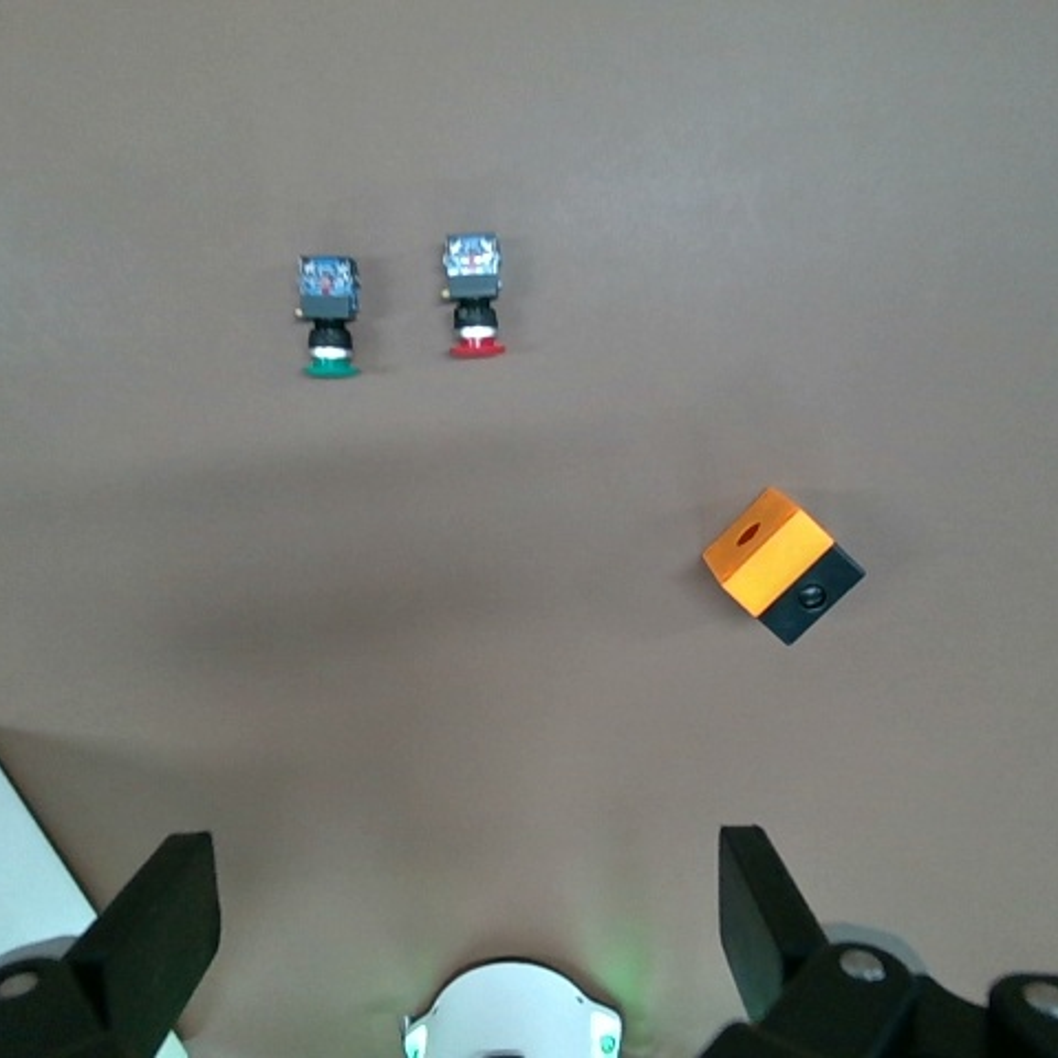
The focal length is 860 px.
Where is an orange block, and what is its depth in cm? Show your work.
Position in the image: (772, 545)
Edge pixels: (727, 590), (805, 512)
Size in pixels = √((805 - 727)² + (590 - 512)²) = 110 px
Actual size ≈ 7.2 cm
Depth = focal length · actual size / size in pixels = 860 · 7.2 / 110 = 56.3 cm
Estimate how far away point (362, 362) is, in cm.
60.8
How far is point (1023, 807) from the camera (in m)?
0.691
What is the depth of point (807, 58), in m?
0.548
